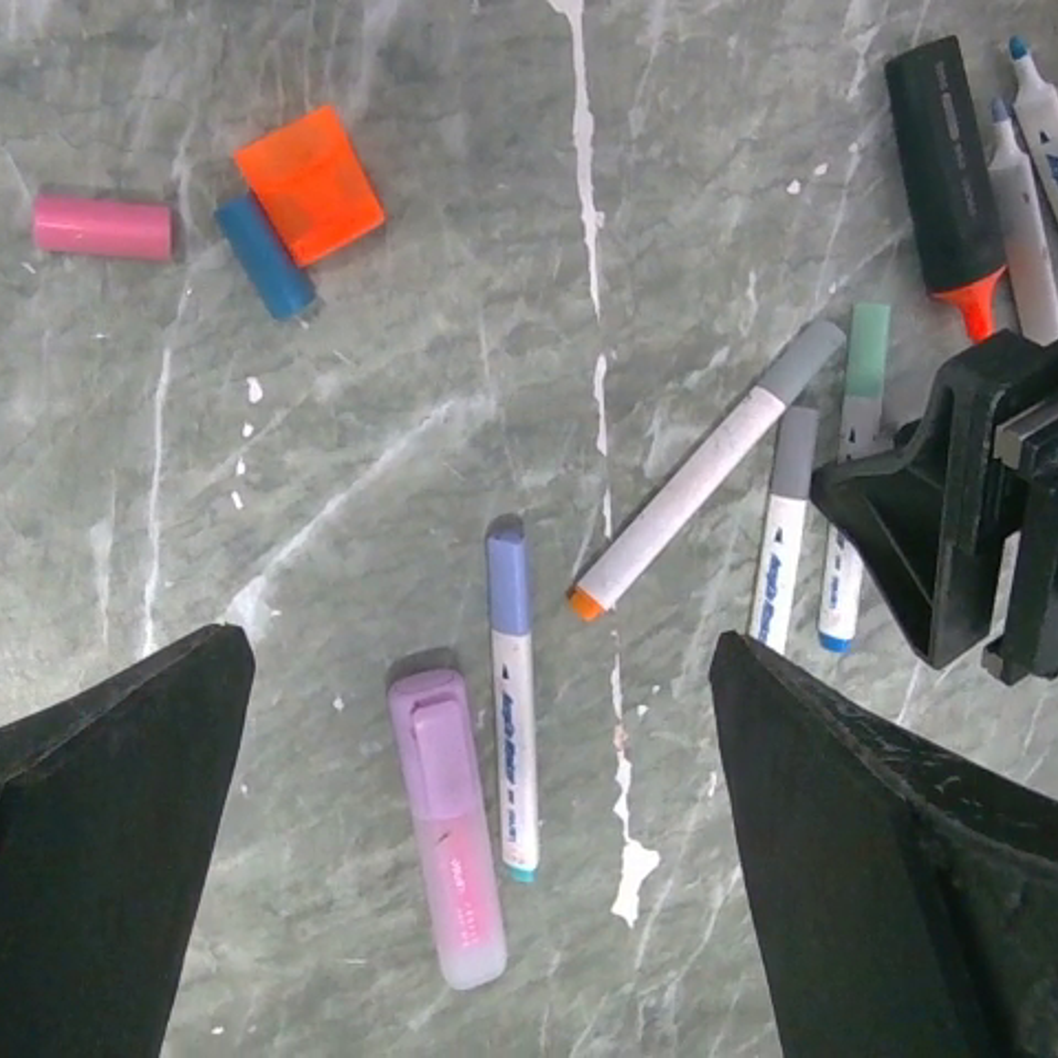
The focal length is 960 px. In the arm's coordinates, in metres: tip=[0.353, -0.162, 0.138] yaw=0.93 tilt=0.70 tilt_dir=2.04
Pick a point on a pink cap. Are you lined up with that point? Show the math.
Pink cap: pixel (104, 228)
Spot straight below the gripper: (335, 478)
Gap right in the image ≈ -0.053 m
Gap up in the image ≈ 0.066 m
Image right, in the arm's axes = (cos(yaw), sin(yaw)) = (cos(0.93), sin(0.93)) = (0.598, 0.802)
Image up, in the arm's axes = (-sin(yaw), cos(yaw)) = (-0.802, 0.598)
Move = gap right × image right + gap up × image up = -0.053 × (0.598, 0.802) + 0.066 × (-0.802, 0.598) = (-0.085, -0.003) m
Goal = tip + move = (0.353, -0.162) + (-0.085, -0.003) = (0.268, -0.165) m
Length of the move = √((-0.085)² + (-0.003)²) = 0.085 m
Lined up (within 0.02 m)? 0.085 ≥ 0.02, so no
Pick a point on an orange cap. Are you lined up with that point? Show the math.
Orange cap: pixel (309, 184)
Spot straight below the gripper: (335, 478)
Gap right in the image ≈ -0.006 m
Gap up in the image ≈ 0.078 m
Image right, in the arm's axes = (cos(yaw), sin(yaw)) = (cos(0.93), sin(0.93)) = (0.598, 0.802)
Image up, in the arm's axes = (-sin(yaw), cos(yaw)) = (-0.802, 0.598)
Move = gap right × image right + gap up × image up = -0.006 × (0.598, 0.802) + 0.078 × (-0.802, 0.598) = (-0.066, 0.042) m
Goal = tip + move = (0.353, -0.162) + (-0.066, 0.042) = (0.287, -0.120) m
Length of the move = √((-0.066)² + 0.042²) = 0.078 m
Lined up (within 0.02 m)? 0.078 ≥ 0.02, so no
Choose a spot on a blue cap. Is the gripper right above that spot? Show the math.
Blue cap: pixel (261, 228)
Spot straight below the gripper: (335, 478)
Gap right in the image ≈ -0.017 m
Gap up in the image ≈ 0.067 m
Image right, in the arm's axes = (cos(yaw), sin(yaw)) = (cos(0.93), sin(0.93)) = (0.598, 0.802)
Image up, in the arm's axes = (-sin(yaw), cos(yaw)) = (-0.802, 0.598)
Move = gap right × image right + gap up × image up = -0.017 × (0.598, 0.802) + 0.067 × (-0.802, 0.598) = (-0.064, 0.026) m
Goal = tip + move = (0.353, -0.162) + (-0.064, 0.026) = (0.289, -0.136) m
Length of the move = √((-0.064)² + 0.026²) = 0.069 m
Lined up (within 0.02 m)? 0.069 ≥ 0.02, so no
